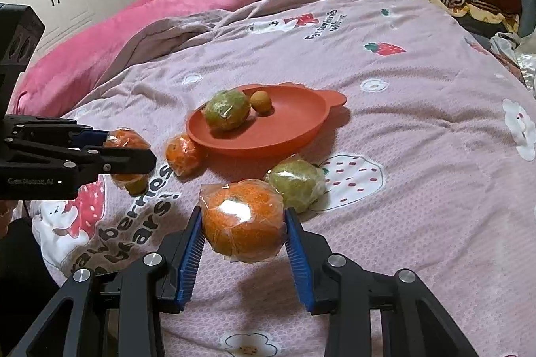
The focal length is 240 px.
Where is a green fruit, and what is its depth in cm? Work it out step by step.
Pixel: (226, 112)
Edges: (210, 127), (243, 93)
Apparent size = √((243 − 210)² + (127 − 93)²) = 47 px
True size ≈ 5.2 cm
Distance from the camera = focal length × true size / apparent size = 240 × 5.2 / 47 = 26.6 cm
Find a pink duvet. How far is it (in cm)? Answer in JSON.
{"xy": [72, 76], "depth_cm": 42.8}
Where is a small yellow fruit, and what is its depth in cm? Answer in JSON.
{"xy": [261, 101], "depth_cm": 27.5}
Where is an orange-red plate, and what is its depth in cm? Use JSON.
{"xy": [300, 110], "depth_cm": 25.4}
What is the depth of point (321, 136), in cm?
21.9
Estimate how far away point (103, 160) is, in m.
0.131
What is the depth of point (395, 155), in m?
0.185
